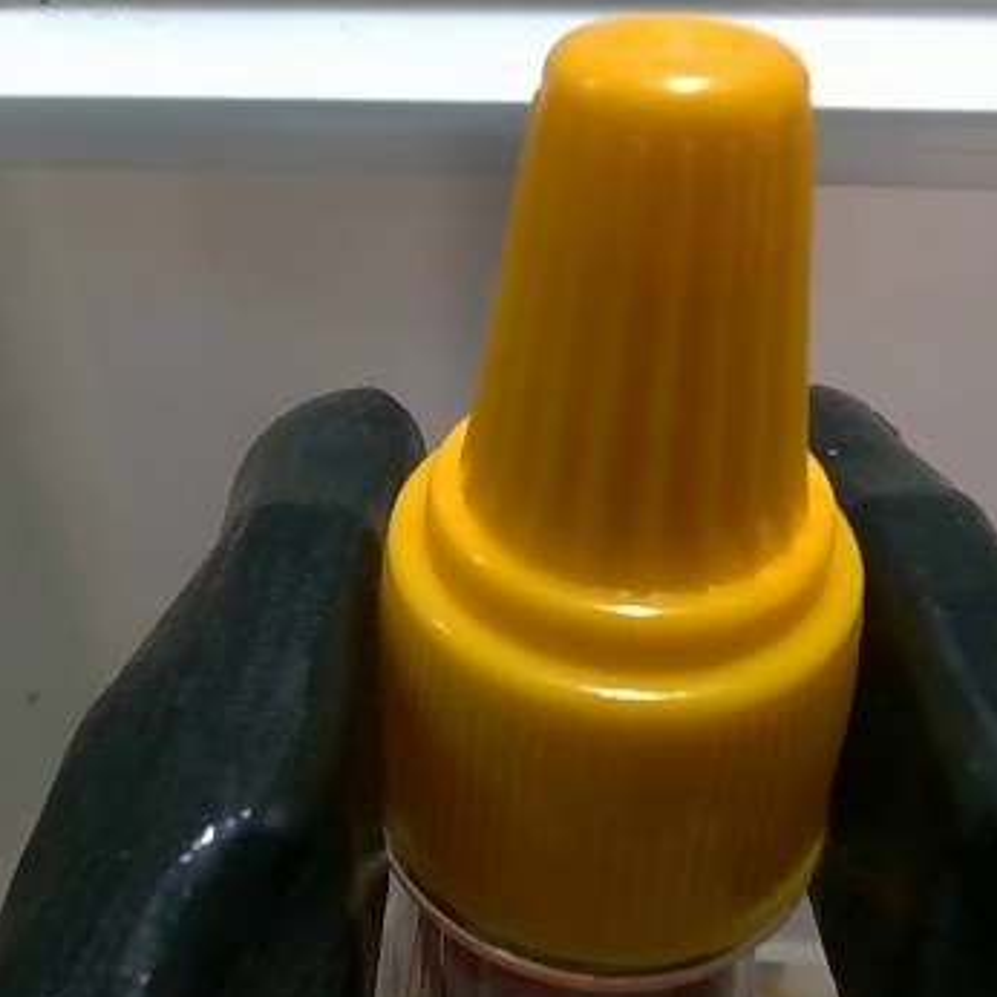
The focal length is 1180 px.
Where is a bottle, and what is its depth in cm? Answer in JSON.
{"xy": [623, 566], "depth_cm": 6.1}
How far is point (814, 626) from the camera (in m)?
0.064
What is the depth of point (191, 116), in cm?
17.5
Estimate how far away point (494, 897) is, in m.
0.069
